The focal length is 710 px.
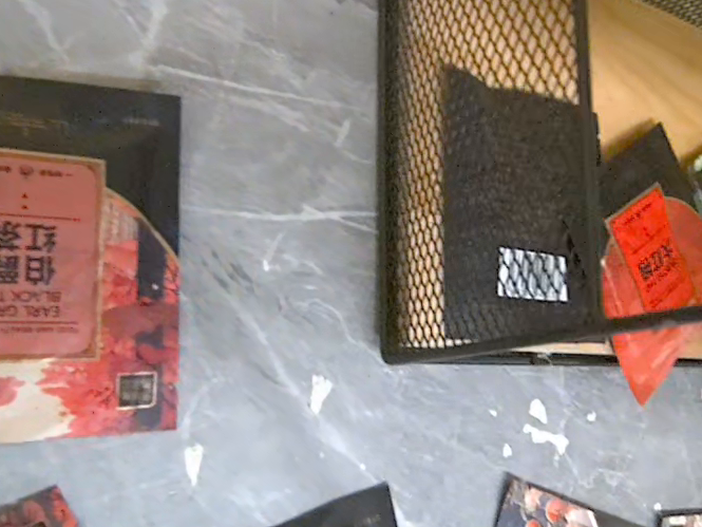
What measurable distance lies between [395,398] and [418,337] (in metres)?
0.024

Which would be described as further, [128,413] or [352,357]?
[352,357]

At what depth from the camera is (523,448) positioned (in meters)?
0.266

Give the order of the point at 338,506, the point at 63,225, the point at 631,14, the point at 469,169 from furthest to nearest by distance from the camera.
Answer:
the point at 631,14 → the point at 469,169 → the point at 338,506 → the point at 63,225

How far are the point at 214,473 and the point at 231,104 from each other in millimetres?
106

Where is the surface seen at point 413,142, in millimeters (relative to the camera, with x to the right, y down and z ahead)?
(23, -39, 246)

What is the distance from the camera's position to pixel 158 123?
210 mm

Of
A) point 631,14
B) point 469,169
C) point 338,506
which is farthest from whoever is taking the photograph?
point 631,14

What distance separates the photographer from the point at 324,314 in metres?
0.234

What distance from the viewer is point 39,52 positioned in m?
0.203

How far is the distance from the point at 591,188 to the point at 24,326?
148 millimetres

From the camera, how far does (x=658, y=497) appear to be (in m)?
0.299

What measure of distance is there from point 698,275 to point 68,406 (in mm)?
254

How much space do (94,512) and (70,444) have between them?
0.018 metres

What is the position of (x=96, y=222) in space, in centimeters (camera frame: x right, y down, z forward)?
(-6.8, -1.0, 19.9)

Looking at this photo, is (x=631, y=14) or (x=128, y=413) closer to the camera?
(x=128, y=413)

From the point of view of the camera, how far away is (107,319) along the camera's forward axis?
19.8cm

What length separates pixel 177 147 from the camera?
0.212m

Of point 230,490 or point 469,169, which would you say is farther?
point 469,169

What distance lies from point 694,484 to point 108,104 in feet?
0.938

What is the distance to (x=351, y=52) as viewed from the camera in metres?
0.255

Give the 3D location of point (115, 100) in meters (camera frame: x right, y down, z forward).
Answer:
(-0.064, -0.042, 0.206)

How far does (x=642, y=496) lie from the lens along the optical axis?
29.4cm
